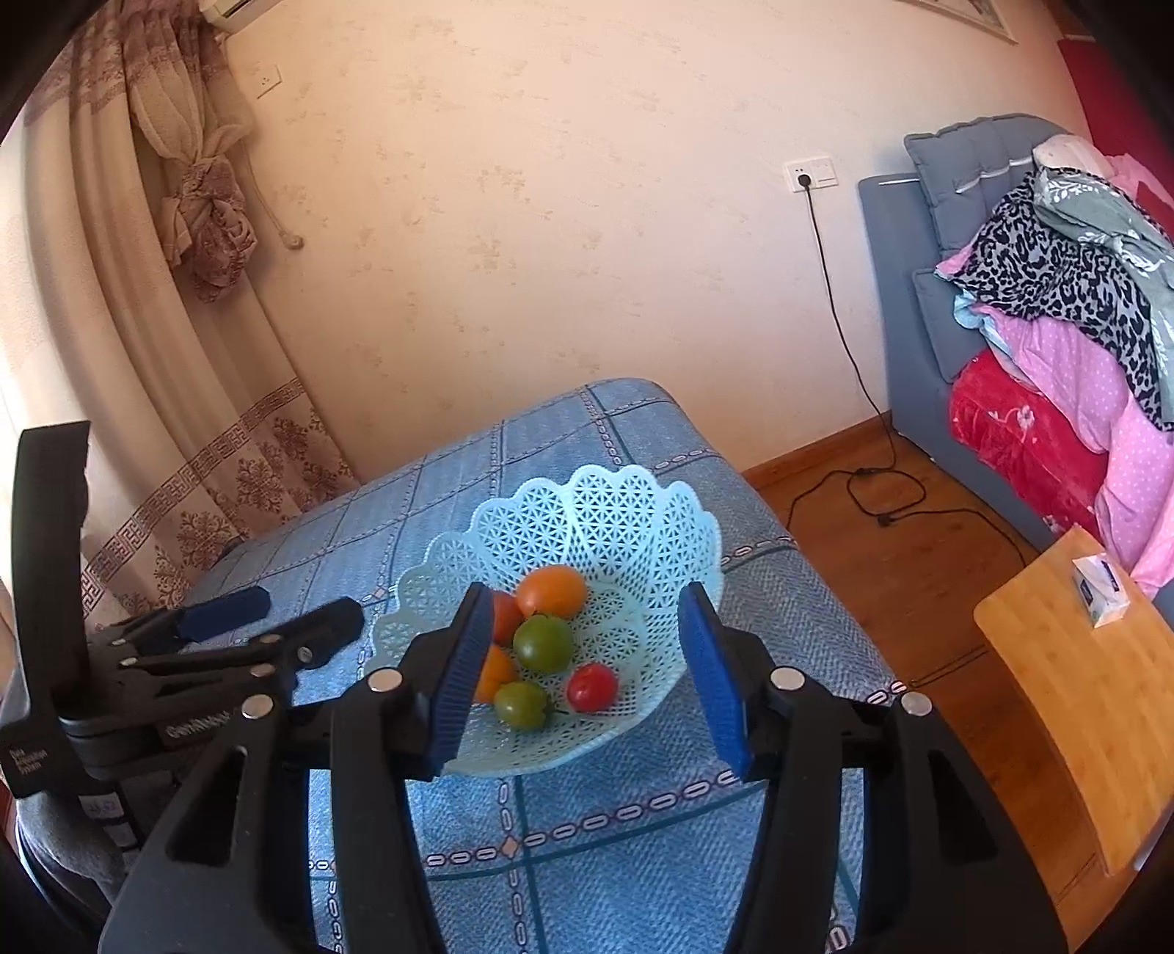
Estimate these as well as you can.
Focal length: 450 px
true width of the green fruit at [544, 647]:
3.4 centimeters.
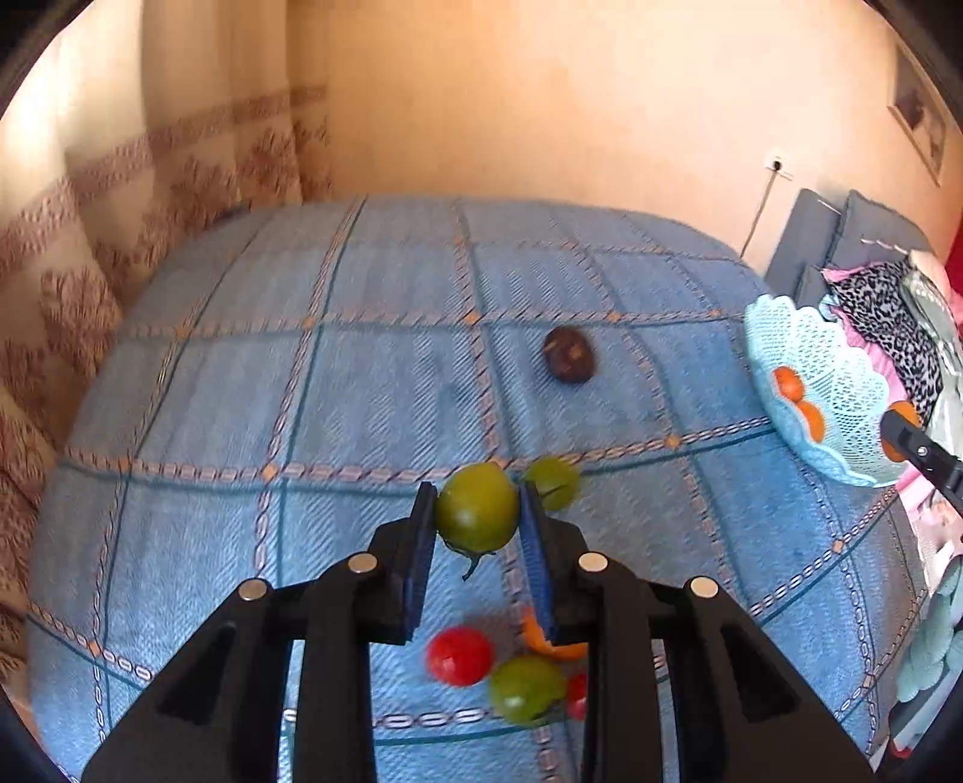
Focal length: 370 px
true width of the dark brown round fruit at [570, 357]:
3.4 centimeters.
